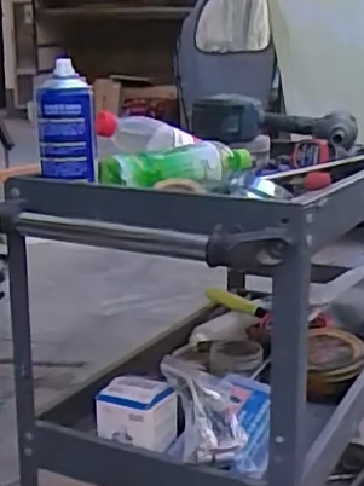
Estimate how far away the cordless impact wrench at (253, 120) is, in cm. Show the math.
Opposite edges: (191, 117), (357, 124)
Real size across the view: about 27.1 cm
Size in the image = sqrt((357 - 191)^2 + (124 - 117)^2) = 166 px
Focal length: about 710 px
Depth = focal length * real size / size in the image = 710 * 27.1 / 166 = 115.9 cm
